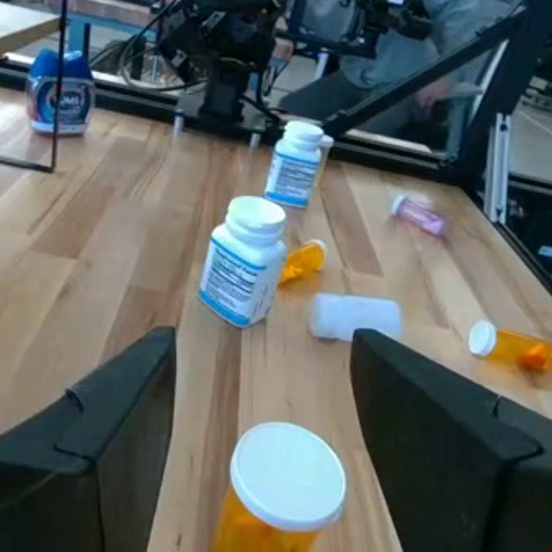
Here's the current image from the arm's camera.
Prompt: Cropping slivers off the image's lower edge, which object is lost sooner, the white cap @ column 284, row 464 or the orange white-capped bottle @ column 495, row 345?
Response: the white cap

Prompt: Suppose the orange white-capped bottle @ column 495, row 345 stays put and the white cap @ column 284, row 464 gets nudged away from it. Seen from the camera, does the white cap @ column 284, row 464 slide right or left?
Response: left

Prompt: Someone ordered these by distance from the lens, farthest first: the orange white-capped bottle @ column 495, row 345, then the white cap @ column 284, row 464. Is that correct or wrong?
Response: correct

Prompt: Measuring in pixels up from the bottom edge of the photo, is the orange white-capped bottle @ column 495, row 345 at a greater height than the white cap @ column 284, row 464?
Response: yes

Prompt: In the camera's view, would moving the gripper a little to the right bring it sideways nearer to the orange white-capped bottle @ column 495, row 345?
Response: yes

